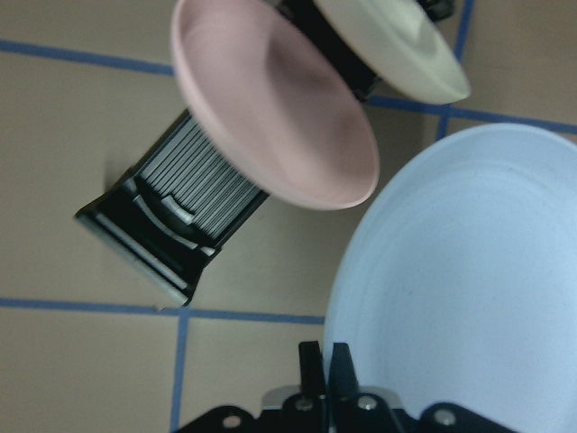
The surface at (244, 211) — depth, in metres?
Answer:
0.410 m
The surface at (425, 204) — depth, in metres?
Answer:
0.188 m
The surface at (465, 279) — depth, in metres?
Answer:
0.199 m
The surface at (224, 397) — depth, in metres?
Answer:
0.481 m
